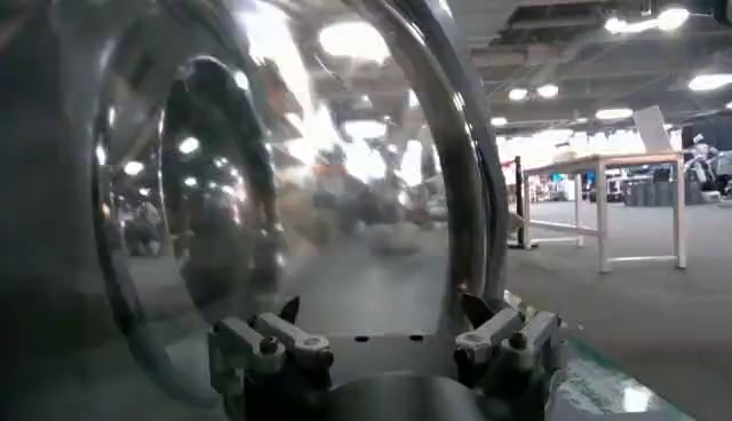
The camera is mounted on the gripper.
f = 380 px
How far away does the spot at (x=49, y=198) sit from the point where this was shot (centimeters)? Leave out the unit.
25.1

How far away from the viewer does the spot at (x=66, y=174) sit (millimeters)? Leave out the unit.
260

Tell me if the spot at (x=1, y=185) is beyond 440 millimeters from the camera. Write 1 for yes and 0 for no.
0

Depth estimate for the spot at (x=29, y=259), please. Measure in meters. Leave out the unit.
0.241

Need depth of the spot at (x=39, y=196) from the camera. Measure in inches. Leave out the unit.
9.7

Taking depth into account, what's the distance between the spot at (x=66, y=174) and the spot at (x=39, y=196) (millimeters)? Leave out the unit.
22

